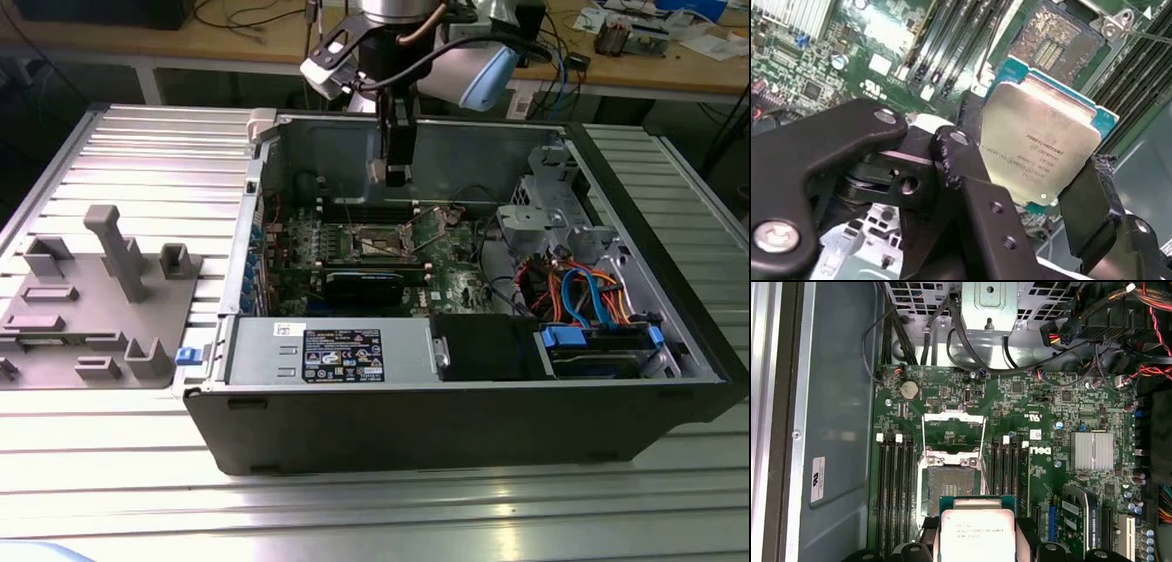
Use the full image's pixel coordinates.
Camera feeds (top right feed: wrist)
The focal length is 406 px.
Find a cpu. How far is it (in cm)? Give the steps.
Position in the image: (1041, 141)
Edges: (982, 109), (1082, 167)
Size in pixels = √((1082 - 982)² + (167 - 109)²) = 116 px
Real size ≈ 4.2 cm
Distance = focal length × real size / size in pixels = 406 × 4.2 / 116 = 14.7 cm
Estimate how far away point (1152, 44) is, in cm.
26.3
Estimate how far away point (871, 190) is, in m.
0.10
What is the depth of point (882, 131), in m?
0.10
